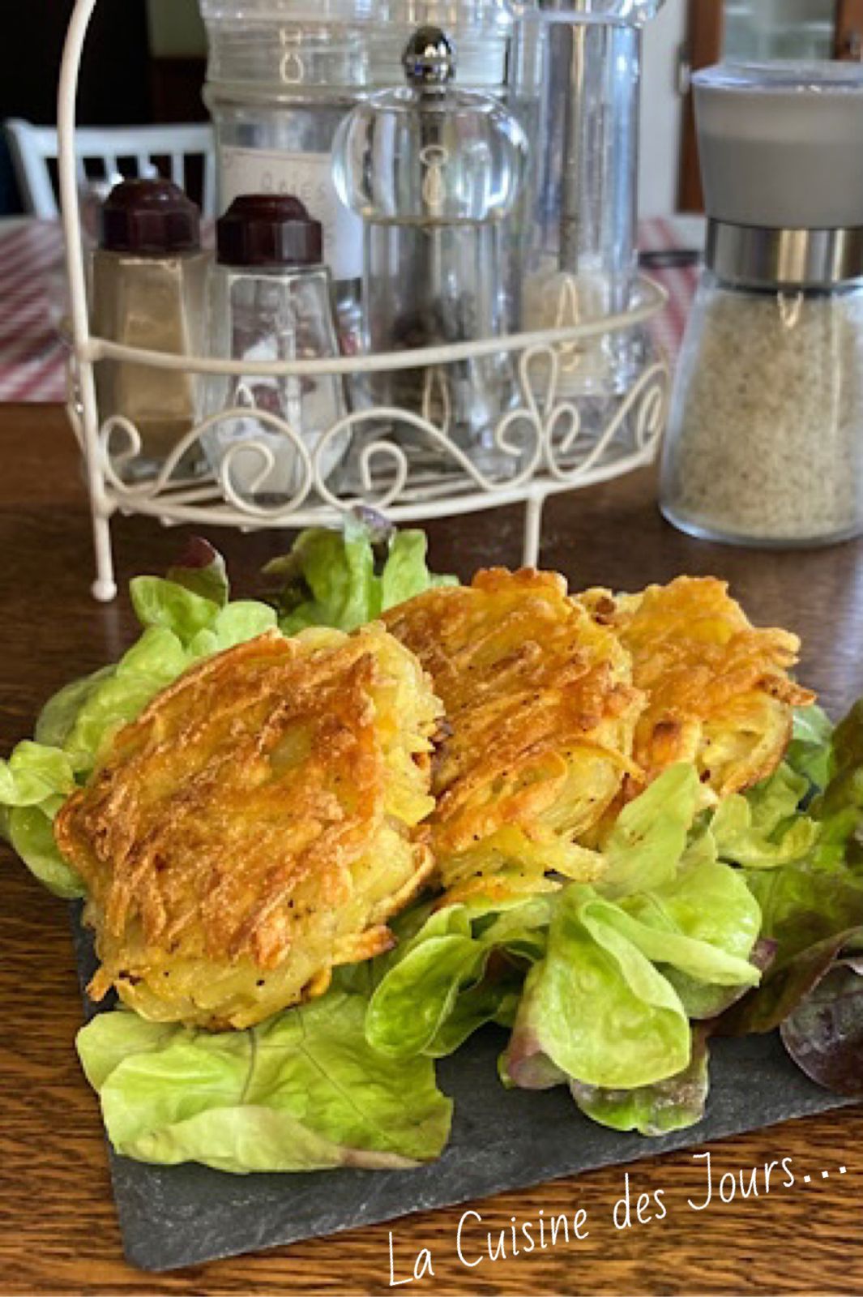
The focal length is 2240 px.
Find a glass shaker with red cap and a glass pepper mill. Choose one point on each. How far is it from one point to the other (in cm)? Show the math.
Glass shaker with red cap: at (272, 331), depth ≈ 69.0 cm
Glass pepper mill: at (434, 241), depth ≈ 70.4 cm
Difference in the image plane ≈ 5.8 cm
Depth difference = 70.4 - 69.0 = 1.4 cm
Distance = √(difference in the image plane² + depth difference²) = √(5.8² + 1.4²) = 6.0 cm
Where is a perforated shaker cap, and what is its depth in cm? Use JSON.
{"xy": [268, 233], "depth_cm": 65.4}
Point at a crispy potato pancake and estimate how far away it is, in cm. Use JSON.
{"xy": [258, 827], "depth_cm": 46.8}
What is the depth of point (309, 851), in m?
0.460
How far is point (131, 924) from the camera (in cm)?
46.7
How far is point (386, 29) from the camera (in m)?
0.728
